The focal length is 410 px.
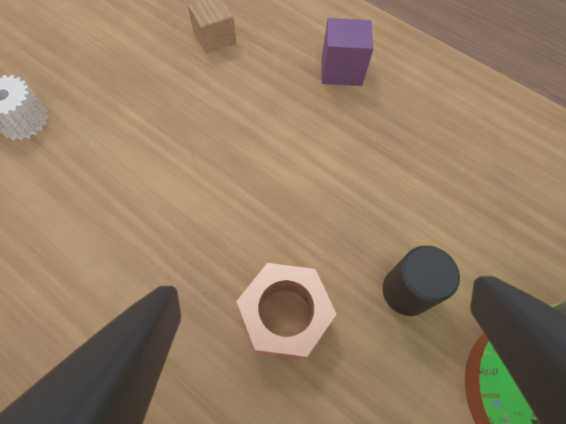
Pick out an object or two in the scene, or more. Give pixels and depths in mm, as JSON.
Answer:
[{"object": "nut", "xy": [296, 284], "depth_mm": 188}, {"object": "cube", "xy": [212, 24], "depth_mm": 248}, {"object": "block", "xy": [347, 51], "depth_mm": 233}, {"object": "gear", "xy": [19, 109], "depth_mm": 220}, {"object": "cylinder", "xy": [421, 281], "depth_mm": 170}]

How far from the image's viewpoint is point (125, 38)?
0.27 m

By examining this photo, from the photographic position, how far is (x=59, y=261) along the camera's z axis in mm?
205

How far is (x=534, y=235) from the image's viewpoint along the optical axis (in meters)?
0.22

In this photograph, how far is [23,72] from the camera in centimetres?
25.5

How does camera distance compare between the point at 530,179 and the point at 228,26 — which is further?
the point at 228,26

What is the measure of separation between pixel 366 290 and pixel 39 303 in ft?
0.53

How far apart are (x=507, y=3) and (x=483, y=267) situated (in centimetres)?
141.4

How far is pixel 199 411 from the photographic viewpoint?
0.588ft

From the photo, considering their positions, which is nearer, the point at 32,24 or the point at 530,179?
the point at 530,179

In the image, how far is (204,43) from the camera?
0.846 ft

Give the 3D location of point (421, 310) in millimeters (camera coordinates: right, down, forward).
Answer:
(63, 45, 185)

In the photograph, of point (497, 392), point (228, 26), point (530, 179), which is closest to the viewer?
point (497, 392)

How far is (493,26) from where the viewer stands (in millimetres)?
1240

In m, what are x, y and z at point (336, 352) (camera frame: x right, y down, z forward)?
(0.025, 0.066, 0.191)

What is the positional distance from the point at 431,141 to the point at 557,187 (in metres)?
0.07

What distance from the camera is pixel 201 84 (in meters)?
0.26

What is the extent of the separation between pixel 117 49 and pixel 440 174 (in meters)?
0.22
